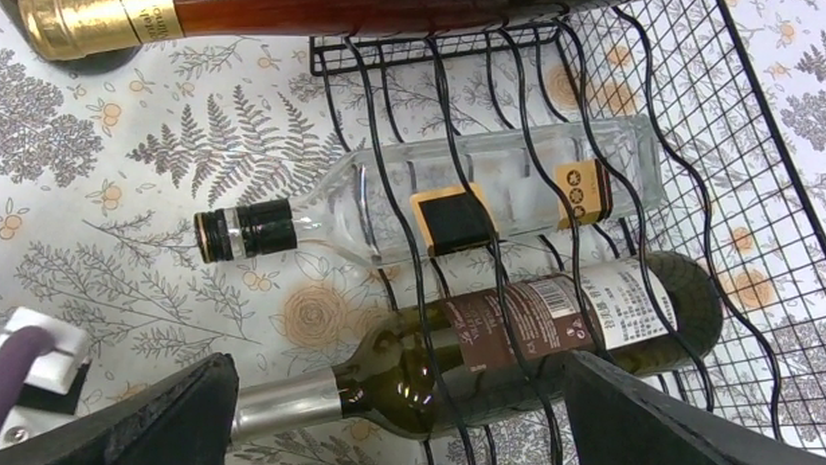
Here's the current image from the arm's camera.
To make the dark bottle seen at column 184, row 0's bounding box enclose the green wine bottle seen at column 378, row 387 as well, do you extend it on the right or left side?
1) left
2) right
2
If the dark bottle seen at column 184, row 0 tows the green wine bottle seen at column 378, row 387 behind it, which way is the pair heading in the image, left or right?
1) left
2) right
1
